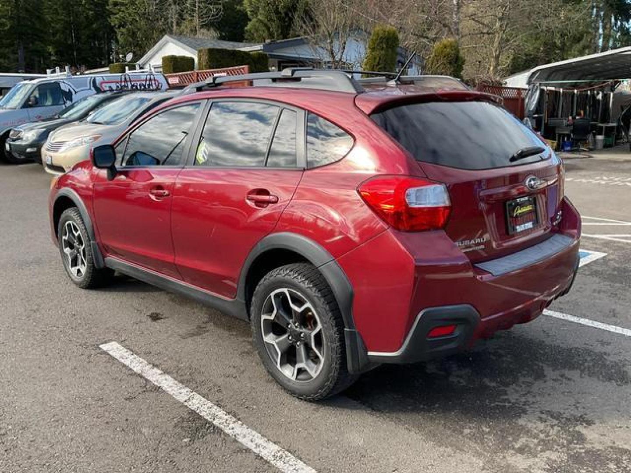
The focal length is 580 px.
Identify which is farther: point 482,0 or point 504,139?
point 482,0

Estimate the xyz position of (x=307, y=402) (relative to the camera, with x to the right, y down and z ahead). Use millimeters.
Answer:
(-45, 916, 3188)

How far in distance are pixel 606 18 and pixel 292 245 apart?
175ft

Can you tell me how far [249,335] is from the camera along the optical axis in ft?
13.5

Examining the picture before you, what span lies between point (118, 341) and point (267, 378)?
1.19 meters

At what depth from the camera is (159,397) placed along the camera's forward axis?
3232 mm

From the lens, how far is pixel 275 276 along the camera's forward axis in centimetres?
313

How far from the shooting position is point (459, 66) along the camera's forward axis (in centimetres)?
1839

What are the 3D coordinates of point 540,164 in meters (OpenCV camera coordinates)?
(1.30, -0.42, 3.34)

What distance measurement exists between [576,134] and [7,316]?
62.1 ft

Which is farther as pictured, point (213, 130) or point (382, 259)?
point (213, 130)

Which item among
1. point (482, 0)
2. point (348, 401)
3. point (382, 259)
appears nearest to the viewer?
point (382, 259)

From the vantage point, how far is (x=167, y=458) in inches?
105

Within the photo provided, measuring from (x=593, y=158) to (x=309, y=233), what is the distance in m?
17.1

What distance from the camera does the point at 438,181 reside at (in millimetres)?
2760

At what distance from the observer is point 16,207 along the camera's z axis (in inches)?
352

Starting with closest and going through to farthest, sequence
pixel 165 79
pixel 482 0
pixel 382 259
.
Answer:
1. pixel 382 259
2. pixel 165 79
3. pixel 482 0

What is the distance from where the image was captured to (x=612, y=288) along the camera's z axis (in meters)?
5.09

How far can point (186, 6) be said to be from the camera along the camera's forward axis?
4491 cm

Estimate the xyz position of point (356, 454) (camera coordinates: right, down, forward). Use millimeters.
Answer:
(192, 1023, 2709)

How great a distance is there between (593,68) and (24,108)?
19847mm

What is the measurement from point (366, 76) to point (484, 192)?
170 centimetres

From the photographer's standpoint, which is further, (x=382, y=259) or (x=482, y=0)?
(x=482, y=0)
